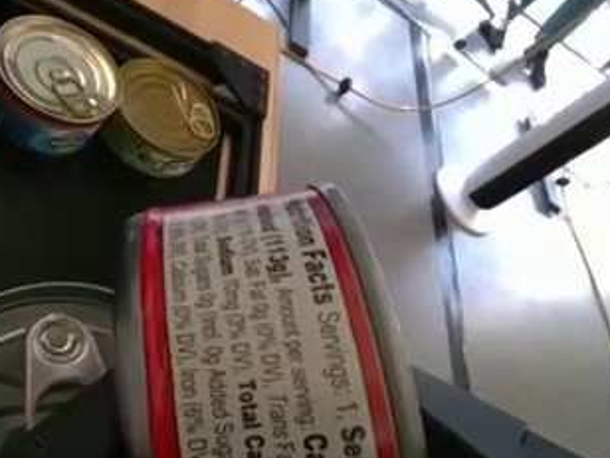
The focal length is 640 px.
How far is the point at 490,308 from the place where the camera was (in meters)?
2.277

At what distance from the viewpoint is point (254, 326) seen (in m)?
0.080

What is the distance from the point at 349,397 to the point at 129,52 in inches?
18.83

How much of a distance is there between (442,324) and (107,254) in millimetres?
1775

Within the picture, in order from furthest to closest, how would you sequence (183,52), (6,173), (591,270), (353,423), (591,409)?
(591,270), (591,409), (183,52), (6,173), (353,423)

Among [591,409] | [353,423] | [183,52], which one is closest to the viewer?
[353,423]

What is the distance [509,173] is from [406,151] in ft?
1.176

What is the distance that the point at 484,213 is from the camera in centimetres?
255.2

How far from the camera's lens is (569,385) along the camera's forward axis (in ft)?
7.644

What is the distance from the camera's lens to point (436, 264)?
221.2 cm

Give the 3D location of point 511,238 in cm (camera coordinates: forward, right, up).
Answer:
(259.7, 77.4, -4.3)

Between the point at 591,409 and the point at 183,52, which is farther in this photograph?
the point at 591,409

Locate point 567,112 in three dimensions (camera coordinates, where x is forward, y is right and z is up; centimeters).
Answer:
(224.2, 83.1, 37.3)

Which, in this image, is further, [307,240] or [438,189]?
[438,189]

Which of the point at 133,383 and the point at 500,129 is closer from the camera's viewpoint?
the point at 133,383

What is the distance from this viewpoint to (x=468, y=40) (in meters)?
3.272

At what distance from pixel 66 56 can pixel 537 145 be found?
2.093 m

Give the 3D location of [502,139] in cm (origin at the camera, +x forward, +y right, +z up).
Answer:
(297.8, 83.8, 38.2)

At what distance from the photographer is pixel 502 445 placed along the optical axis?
0.074m

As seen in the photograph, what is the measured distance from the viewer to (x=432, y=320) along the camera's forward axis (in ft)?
6.712

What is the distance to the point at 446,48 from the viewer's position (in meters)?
3.135

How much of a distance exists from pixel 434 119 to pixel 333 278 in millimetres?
2704

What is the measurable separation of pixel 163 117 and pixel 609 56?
3580 millimetres
